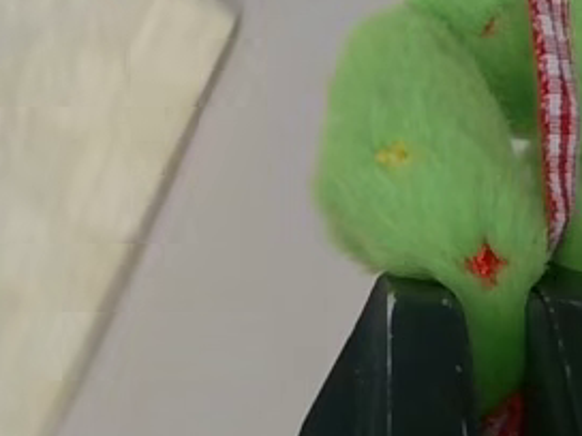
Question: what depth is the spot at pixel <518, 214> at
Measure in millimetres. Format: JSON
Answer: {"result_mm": 86}

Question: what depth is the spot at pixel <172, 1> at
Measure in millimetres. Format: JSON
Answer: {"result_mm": 273}

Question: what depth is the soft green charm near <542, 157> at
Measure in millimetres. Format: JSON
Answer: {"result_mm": 93}

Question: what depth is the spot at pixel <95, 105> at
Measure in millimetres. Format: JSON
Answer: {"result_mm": 270}

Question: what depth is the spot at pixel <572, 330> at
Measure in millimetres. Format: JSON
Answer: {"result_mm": 75}

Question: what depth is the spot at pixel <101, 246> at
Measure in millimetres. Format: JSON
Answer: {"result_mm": 284}

